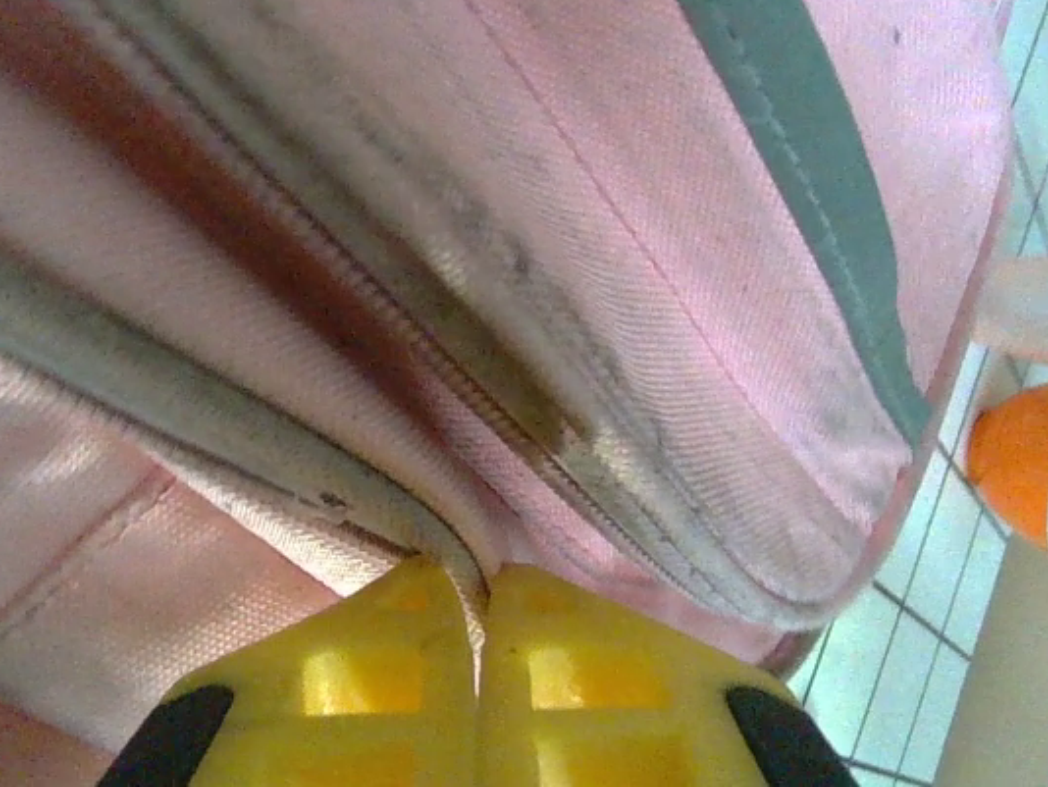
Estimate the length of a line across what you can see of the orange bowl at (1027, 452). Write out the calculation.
True span ≈ 9.5 cm
Opposite edges: (1026, 391), (1026, 538)
Apparent span = 538 − 391 = 147 px
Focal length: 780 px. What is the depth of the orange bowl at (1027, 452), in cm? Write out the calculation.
Depth = focal length × true span / apparent span = 780 × 9.5 / 147 = 50.4 cm
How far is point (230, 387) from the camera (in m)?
0.09
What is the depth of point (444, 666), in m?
0.07
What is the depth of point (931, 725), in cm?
56.8
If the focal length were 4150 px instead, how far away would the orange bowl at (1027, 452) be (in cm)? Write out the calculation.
Depth = focal length × true span / apparent span = 4150 × 9.5 / 147 = 268.2 cm
